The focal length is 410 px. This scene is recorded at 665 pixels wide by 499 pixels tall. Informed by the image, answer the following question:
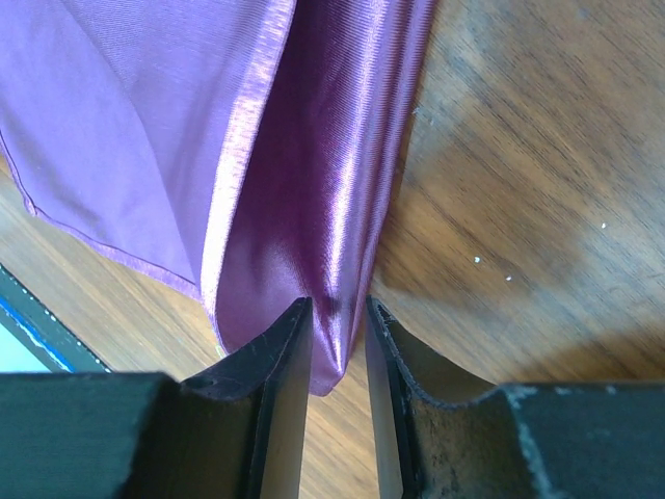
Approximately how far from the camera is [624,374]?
13.3 cm

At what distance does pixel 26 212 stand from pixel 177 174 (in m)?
0.178

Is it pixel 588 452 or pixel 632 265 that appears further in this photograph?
pixel 632 265

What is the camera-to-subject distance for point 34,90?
199 mm

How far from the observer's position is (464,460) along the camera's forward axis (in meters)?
0.040

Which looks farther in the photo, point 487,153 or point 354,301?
point 354,301

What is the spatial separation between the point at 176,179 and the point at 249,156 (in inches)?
2.30

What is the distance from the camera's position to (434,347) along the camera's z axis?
166mm

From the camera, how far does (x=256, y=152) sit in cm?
14.2

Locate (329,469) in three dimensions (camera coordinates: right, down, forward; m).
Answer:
(-0.007, 0.138, 0.263)

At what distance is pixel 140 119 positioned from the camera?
0.566 feet

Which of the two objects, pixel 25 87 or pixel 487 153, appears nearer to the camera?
pixel 487 153

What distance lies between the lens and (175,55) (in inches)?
5.77

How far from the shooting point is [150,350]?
11.77 inches

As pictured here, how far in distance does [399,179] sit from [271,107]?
0.049 m

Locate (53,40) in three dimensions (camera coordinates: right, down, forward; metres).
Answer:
(-0.125, -0.094, 0.176)

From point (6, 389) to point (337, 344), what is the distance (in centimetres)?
14.5

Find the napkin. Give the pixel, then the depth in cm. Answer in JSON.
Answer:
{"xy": [156, 125], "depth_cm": 17.0}
